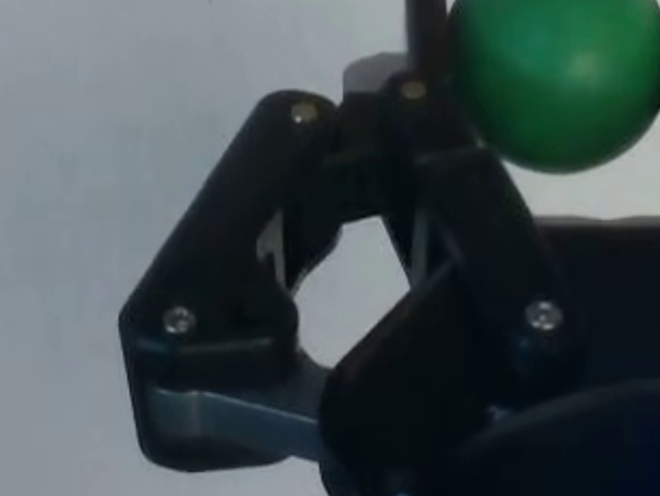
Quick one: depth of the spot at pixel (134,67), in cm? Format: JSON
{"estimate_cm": 51.2}

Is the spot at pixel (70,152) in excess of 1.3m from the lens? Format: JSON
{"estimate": false}

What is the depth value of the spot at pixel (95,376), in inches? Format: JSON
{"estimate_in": 23.9}

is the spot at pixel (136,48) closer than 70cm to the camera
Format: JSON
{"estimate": true}

